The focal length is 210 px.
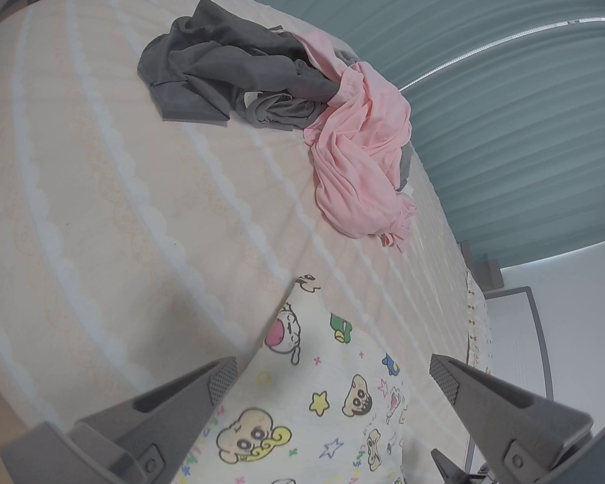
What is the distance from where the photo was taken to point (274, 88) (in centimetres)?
20.3

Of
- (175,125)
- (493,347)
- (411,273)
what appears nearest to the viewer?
(175,125)

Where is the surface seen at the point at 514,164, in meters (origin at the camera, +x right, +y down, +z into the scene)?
(1.375, -0.559, 0.908)

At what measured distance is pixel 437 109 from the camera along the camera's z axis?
103.7 centimetres

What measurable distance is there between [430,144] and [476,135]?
320 mm

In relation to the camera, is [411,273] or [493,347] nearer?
[411,273]

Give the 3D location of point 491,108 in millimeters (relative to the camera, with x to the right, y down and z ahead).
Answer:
(1121, -867, 831)

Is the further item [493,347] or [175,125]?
[493,347]

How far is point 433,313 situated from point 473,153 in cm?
124.5

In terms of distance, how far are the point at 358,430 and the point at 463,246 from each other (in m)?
1.84

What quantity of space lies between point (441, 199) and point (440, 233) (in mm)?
716

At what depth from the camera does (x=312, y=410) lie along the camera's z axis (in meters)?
0.14

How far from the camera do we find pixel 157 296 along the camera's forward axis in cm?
13.8

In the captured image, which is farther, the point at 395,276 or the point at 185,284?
the point at 395,276

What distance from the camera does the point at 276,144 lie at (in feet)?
0.91

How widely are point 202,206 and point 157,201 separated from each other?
0.04 metres

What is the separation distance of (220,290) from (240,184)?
113mm

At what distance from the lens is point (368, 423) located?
174 millimetres

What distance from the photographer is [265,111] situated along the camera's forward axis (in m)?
0.24

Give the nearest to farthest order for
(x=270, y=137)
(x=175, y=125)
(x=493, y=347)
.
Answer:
(x=175, y=125) → (x=270, y=137) → (x=493, y=347)

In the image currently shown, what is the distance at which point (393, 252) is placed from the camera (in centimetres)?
41.7

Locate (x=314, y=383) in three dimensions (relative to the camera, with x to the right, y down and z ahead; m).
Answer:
(0.008, 0.122, 0.156)

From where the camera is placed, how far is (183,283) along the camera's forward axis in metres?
0.15
